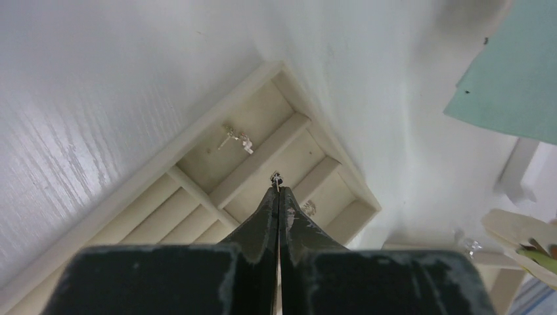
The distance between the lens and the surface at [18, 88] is 13.0 cm.
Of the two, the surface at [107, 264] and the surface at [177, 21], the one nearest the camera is the surface at [107, 264].
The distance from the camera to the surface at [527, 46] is 14.7 cm.
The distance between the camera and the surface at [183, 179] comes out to 15.7 cm.
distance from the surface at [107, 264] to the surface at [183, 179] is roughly 12.9 cm
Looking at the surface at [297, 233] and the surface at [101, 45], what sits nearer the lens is the surface at [297, 233].
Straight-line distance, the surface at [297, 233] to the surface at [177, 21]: 12.9 cm.
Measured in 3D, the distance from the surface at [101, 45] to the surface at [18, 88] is 4.1 cm.
